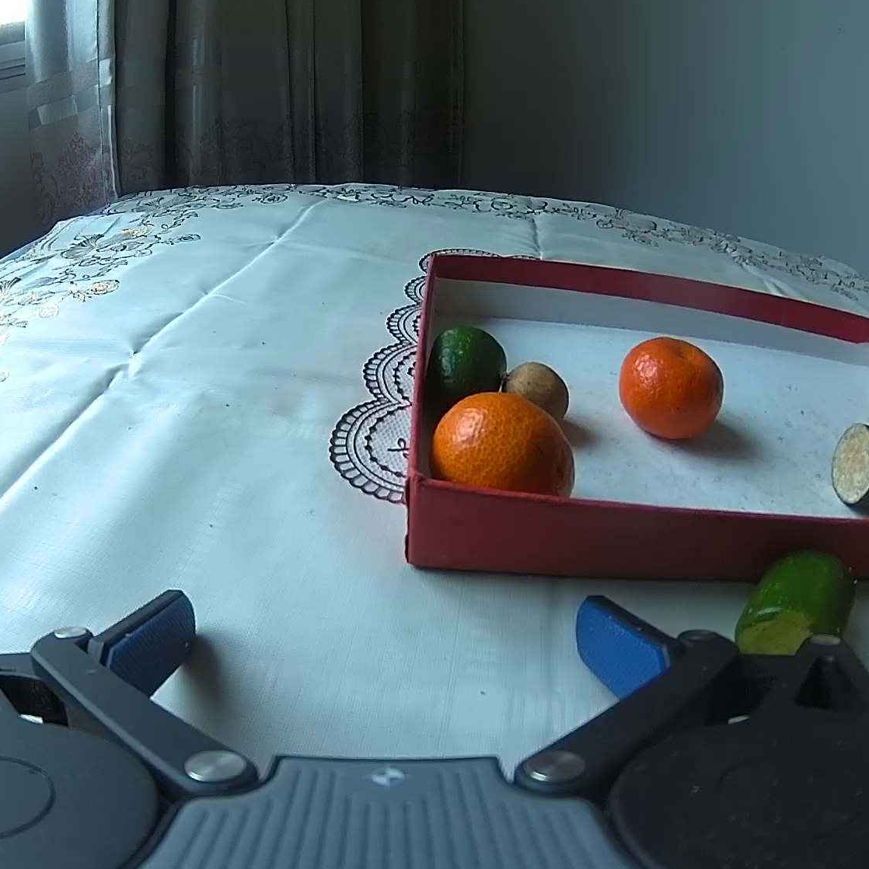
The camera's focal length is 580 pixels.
Any idea how wide the orange at <495, 441> is (centimetres)? A rough figure will do. Don't use digits. -> four centimetres
What distance separates the orange at <495, 441> from the small brown fruit at <534, 382> (centimetres)? A rough figure will do. Don't use digits. -> six centimetres
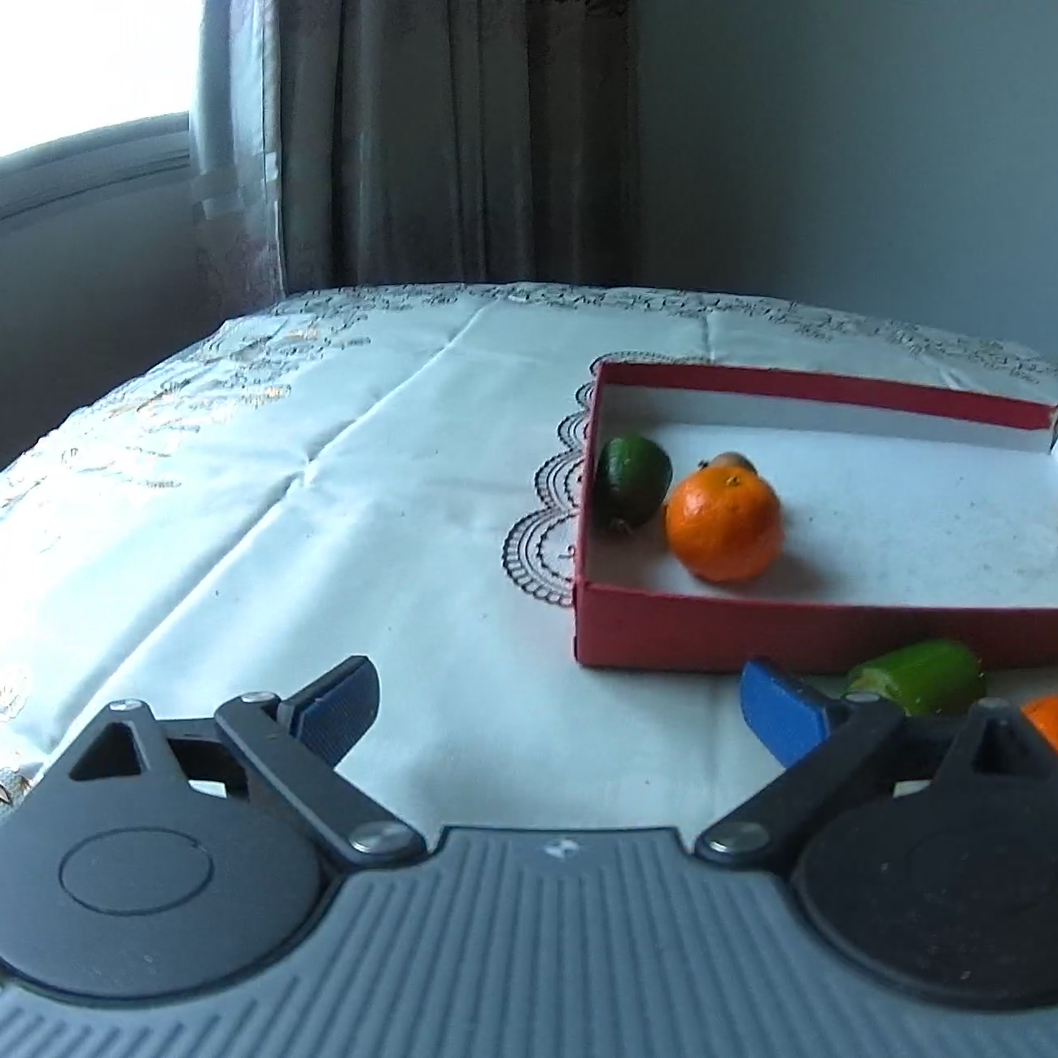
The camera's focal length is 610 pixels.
Any idea how wide the large orange at <724, 516> is (centimetres)? A rough figure will do. Don't use digits. -> four centimetres
What distance separates the cut green fruit at <937, 674> from the red box at <924, 501> (centimetres)? A rough figure will do. Don't use digits. -> fifteen centimetres
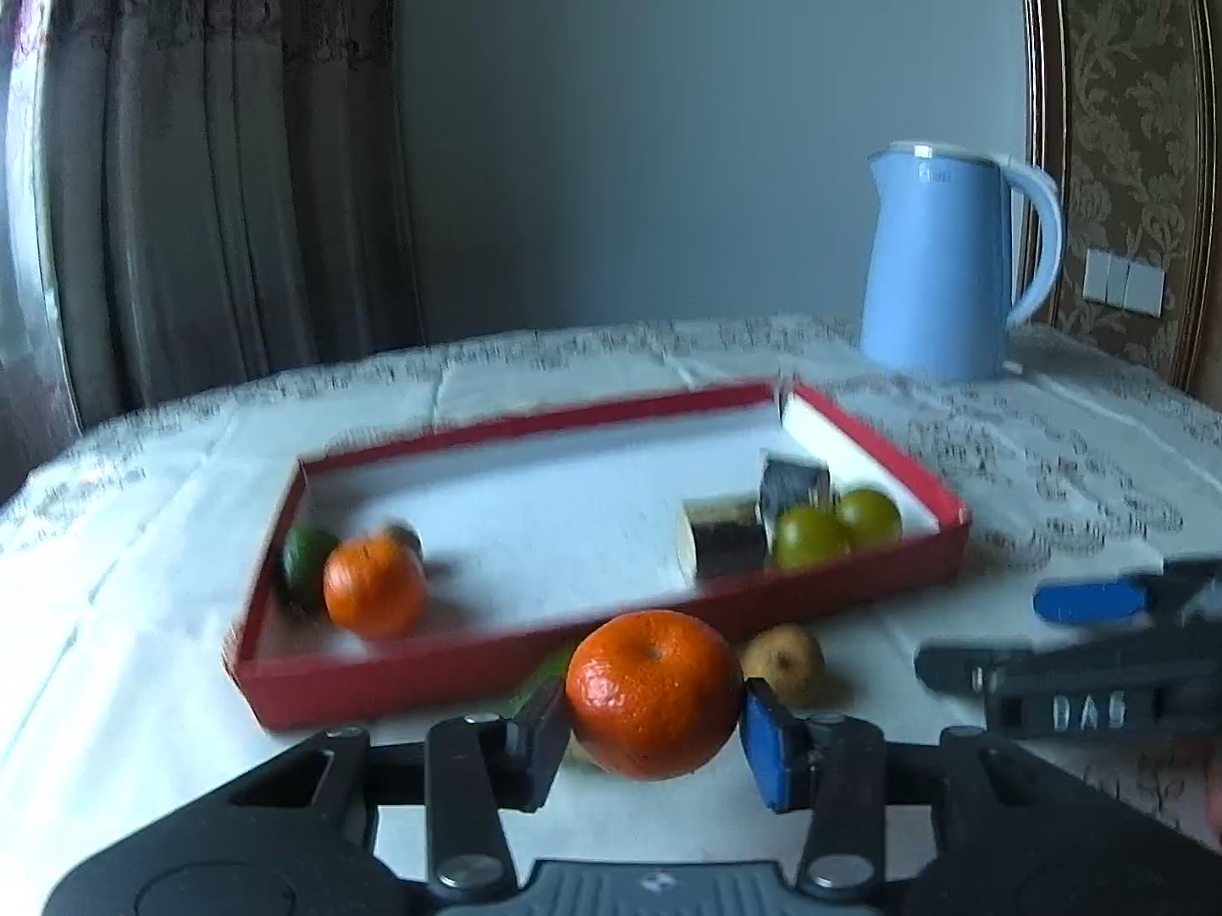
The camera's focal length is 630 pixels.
What distance separates the red tray at <545, 517> from the green fruit at <809, 537> (centimetres)? A rough figure will do. Don't use digits. -> fourteen centimetres
